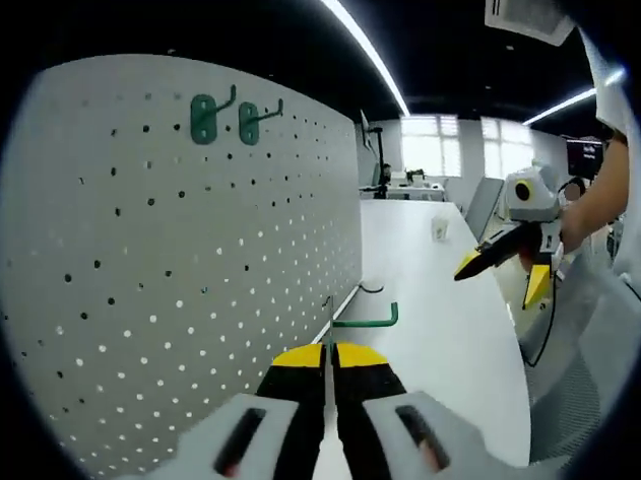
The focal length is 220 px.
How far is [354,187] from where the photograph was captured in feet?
1.390

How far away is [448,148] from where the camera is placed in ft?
14.911

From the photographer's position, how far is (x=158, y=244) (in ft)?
0.391

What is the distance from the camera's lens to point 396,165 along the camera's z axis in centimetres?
512.7

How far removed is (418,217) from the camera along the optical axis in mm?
1154

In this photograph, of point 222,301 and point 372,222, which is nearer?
point 222,301

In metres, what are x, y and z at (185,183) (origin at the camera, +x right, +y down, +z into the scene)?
(-0.101, -0.043, 0.133)

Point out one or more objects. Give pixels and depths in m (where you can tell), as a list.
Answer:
- green hook (366, 324)
- pegboard (180, 269): 0.136 m

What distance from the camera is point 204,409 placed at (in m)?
0.139

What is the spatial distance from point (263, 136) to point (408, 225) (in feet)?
3.071

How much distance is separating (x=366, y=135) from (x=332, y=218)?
6.053 feet

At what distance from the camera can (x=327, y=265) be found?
345 mm

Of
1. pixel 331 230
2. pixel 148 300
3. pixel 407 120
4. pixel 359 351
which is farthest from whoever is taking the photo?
pixel 407 120

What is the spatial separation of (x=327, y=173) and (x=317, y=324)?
0.792 ft

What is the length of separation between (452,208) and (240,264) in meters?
1.587

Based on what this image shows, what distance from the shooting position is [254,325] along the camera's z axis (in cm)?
20.8

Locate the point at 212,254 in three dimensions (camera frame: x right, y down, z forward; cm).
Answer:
(-8.9, 1.1, 16.2)

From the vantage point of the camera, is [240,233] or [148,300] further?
[240,233]
